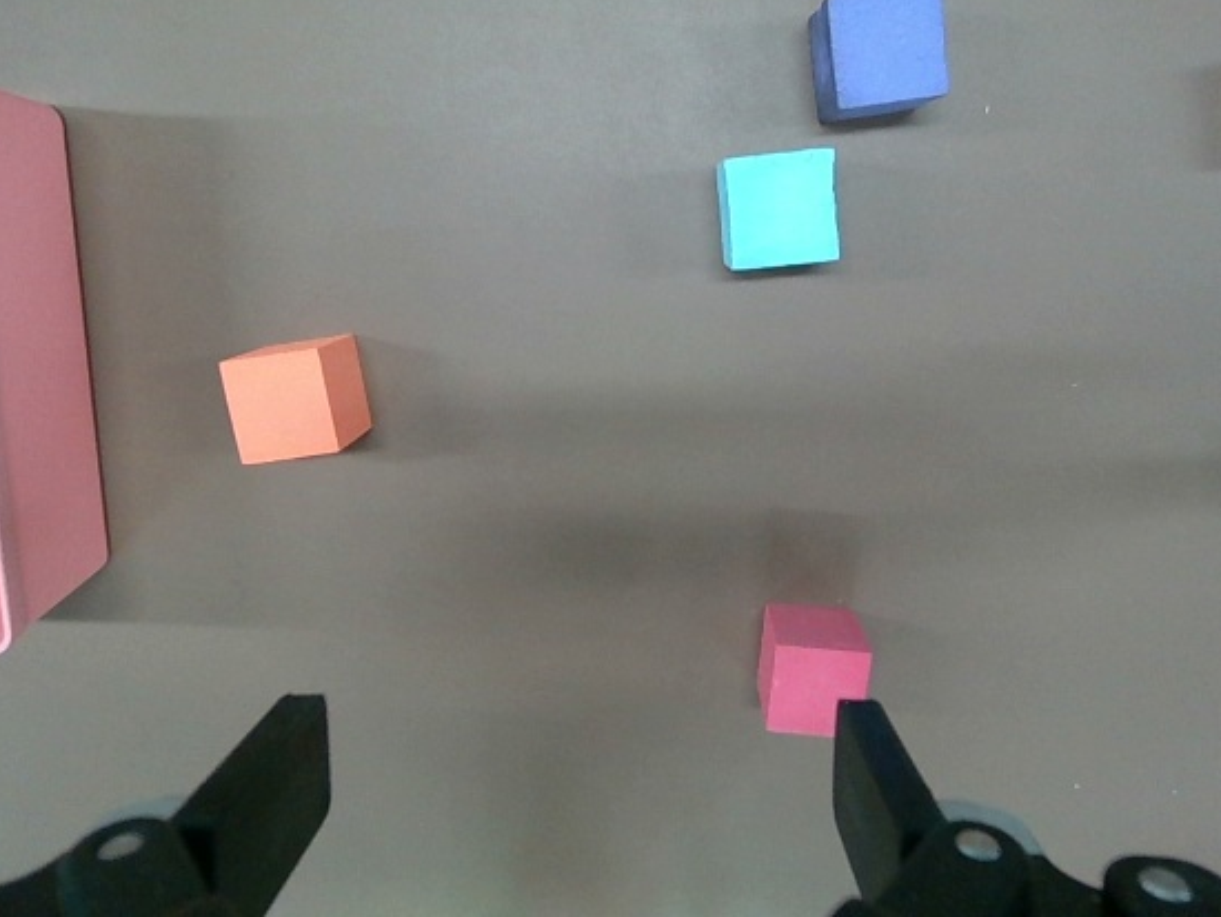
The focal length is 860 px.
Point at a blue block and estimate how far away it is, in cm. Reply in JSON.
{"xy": [878, 38], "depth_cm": 44.4}
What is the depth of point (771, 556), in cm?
56.3
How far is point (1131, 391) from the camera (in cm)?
53.6
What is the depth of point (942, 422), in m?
0.54
